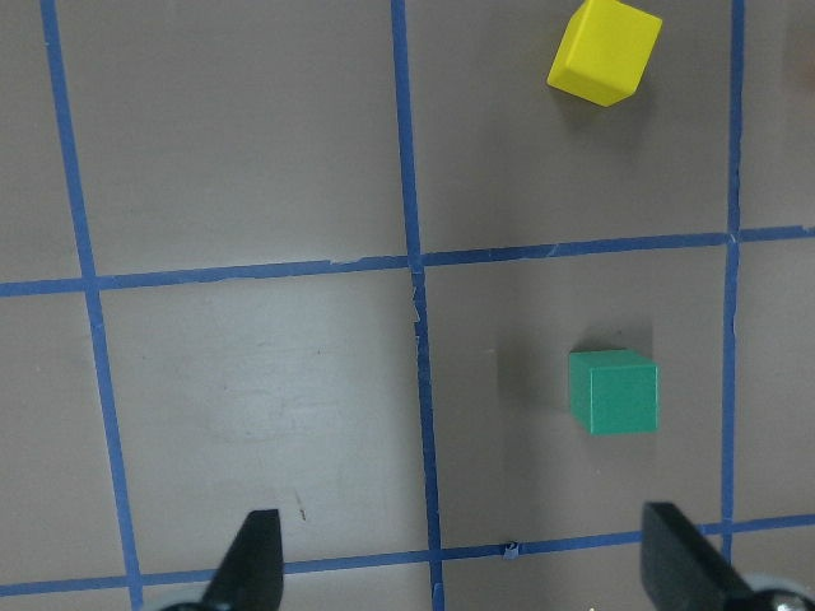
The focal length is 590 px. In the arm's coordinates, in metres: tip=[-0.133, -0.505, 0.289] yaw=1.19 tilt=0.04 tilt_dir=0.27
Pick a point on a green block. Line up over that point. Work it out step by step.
Green block: at (613, 382)
Where the gripper would land: (417, 329)
Offset right in the image: about 0.134 m
Offset up in the image: about -0.031 m
Image right, in the arm's axes = (cos(yaw), sin(yaw)) = (cos(1.19), sin(1.19)) = (0.372, 0.928)
Image up, in the arm's axes = (-sin(yaw), cos(yaw)) = (-0.928, 0.372)
Move = offset right * image right + offset up * image up = 0.134 * (0.372, 0.928) + (-0.031) * (-0.928, 0.372) = (0.079, 0.113) m
New position = tip + move = (-0.133, -0.505) + (0.079, 0.113) = (-0.054, -0.392) m
Length of the move = sqrt(0.079^2 + 0.113^2) = 0.138 m
Already lined up (within 0.02 m)? 0.138 >= 0.02, so no
